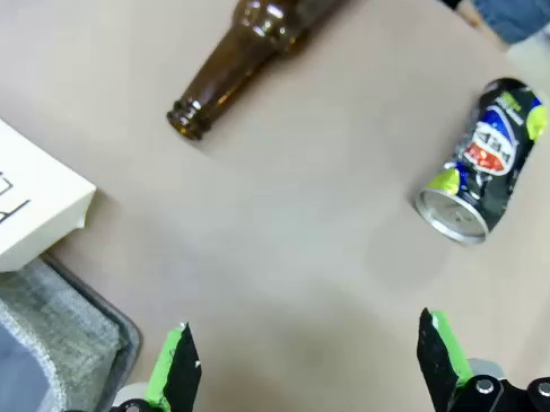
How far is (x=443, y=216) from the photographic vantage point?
211mm

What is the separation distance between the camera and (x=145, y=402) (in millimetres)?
95

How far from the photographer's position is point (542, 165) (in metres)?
0.227

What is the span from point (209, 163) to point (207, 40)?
0.236 feet

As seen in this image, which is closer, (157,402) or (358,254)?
(157,402)

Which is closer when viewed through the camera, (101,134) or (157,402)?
(157,402)

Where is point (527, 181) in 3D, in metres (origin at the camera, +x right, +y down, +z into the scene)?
(0.157, -0.018, 0.224)

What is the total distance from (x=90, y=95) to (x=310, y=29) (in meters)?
0.129

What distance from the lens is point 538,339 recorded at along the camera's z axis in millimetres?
203

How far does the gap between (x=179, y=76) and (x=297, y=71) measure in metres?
0.064

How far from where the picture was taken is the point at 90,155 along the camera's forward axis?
20.1cm

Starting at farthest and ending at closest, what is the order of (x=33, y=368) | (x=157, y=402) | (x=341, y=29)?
(x=341, y=29) > (x=33, y=368) > (x=157, y=402)

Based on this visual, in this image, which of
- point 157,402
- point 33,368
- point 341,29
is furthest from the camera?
point 341,29

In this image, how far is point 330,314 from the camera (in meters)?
0.200

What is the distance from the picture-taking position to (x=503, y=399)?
0.086 metres

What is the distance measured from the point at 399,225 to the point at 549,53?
1.445 metres

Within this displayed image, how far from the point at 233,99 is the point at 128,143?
59 millimetres

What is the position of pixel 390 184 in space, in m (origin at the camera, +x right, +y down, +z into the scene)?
(0.061, -0.012, 0.212)

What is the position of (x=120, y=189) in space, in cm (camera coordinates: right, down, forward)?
(-7.9, -0.9, 20.0)

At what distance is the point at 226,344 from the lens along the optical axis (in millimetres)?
194

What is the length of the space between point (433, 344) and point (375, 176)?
0.358 feet

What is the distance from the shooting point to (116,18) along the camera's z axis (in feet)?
0.703

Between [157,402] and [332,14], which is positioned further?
[332,14]
